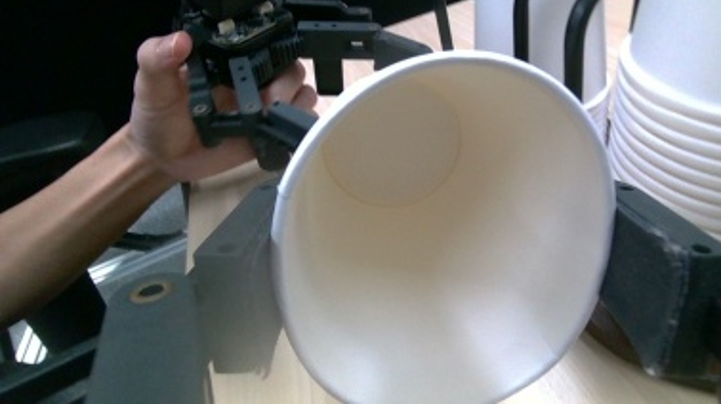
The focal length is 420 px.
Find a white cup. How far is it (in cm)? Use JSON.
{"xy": [445, 189], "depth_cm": 15.1}
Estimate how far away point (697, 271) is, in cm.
6.6
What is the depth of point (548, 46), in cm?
18.6
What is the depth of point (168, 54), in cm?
21.2
